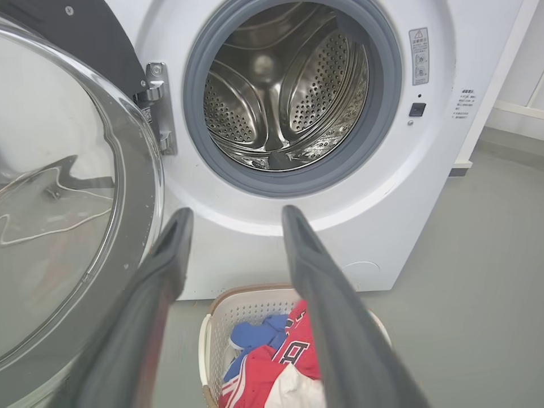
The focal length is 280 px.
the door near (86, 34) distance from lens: 24.5 centimeters.
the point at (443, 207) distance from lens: 109.4 centimeters.
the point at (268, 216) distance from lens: 55.4 centimeters.
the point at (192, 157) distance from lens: 46.3 centimeters.
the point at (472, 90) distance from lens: 44.1 centimeters.
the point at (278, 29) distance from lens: 65.5 centimeters.
